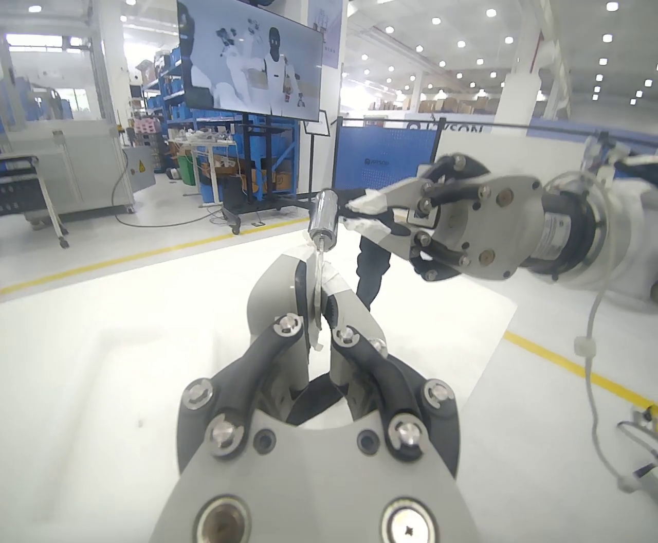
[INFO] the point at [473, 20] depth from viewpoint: 14.1 feet
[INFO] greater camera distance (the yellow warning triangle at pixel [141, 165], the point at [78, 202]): the yellow warning triangle at pixel [141, 165]
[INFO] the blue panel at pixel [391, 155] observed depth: 10.1 feet
